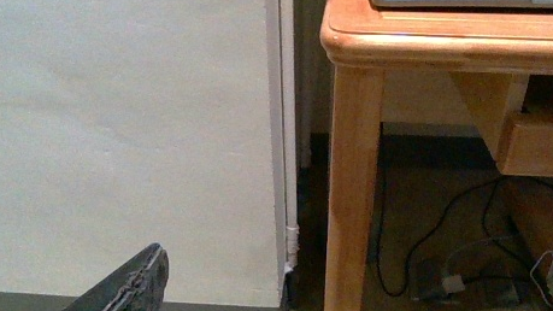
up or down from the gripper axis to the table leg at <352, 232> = down
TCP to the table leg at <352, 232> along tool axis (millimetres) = 283
